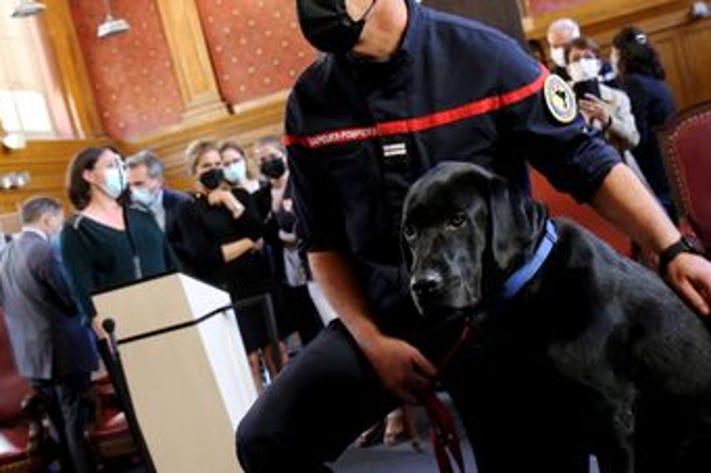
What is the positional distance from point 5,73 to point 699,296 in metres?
12.0

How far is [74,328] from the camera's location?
529 cm

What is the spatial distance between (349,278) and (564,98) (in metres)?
0.52

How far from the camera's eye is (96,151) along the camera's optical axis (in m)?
4.63

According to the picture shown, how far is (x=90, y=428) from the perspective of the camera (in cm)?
540

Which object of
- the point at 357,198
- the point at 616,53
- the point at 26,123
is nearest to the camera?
the point at 357,198

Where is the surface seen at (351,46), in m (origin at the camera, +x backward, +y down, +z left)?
(-1.98, -0.34, 0.01)

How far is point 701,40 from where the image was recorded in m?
11.7

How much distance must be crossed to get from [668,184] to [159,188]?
2481mm

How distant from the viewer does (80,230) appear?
4.64 meters

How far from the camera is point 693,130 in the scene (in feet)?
15.1

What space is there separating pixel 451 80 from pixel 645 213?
408 millimetres

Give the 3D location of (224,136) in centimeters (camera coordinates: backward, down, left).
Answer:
(-1350, -121, 159)

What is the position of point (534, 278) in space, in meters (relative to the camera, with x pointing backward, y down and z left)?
(-1.68, 0.06, -0.27)

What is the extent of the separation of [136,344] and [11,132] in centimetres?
914

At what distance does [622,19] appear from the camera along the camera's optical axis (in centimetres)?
1196

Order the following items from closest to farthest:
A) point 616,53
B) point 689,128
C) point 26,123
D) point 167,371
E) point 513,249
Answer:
point 513,249 < point 167,371 < point 689,128 < point 616,53 < point 26,123

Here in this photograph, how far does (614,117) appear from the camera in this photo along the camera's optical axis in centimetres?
501

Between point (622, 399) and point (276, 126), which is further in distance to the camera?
point (276, 126)

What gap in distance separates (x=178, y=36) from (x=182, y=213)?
8.75 metres

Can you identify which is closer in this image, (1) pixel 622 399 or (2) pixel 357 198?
(1) pixel 622 399

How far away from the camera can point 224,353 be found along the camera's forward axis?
3947 millimetres

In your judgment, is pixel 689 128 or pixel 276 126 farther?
pixel 276 126
